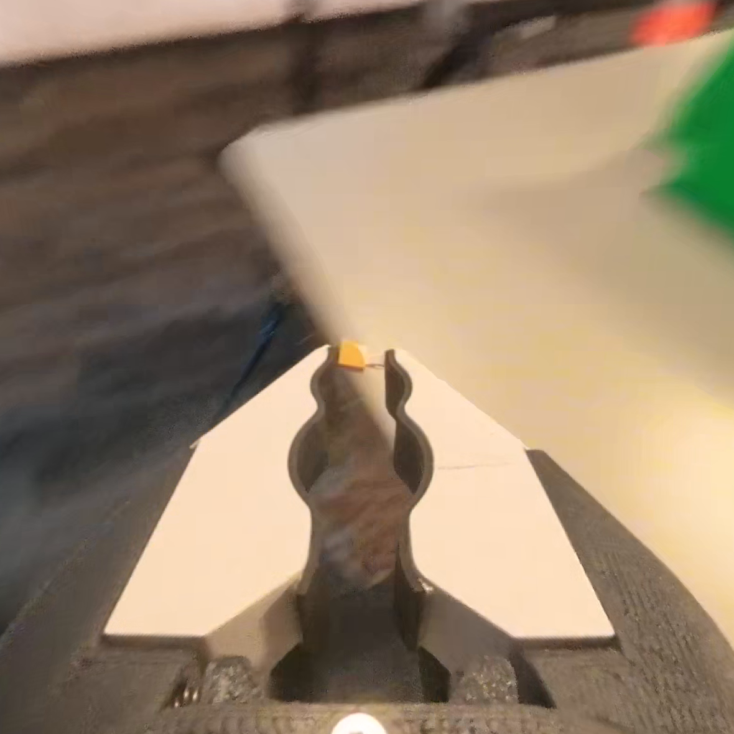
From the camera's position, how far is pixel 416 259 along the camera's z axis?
0.310 meters

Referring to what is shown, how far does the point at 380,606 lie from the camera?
0.173 m

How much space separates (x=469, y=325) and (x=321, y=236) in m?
0.112

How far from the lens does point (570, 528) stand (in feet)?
0.255

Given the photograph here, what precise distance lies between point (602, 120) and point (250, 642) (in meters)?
0.480

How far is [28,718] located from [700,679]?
3.04 inches

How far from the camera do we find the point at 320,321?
27.9 cm

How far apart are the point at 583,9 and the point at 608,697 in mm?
1827

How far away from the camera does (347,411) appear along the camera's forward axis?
0.244 m

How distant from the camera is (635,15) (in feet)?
9.057

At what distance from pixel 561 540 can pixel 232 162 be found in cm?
36.4

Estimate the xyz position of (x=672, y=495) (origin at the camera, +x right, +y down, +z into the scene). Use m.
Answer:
(0.133, 0.057, 0.216)

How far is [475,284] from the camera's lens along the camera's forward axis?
298 mm

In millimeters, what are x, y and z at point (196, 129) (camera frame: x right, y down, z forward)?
(-625, -865, 1904)

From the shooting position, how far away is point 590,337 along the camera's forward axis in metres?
0.274

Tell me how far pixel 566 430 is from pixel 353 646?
0.141m

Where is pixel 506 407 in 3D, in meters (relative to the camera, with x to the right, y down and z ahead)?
(0.068, 0.021, 0.243)

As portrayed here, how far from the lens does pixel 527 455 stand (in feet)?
0.308
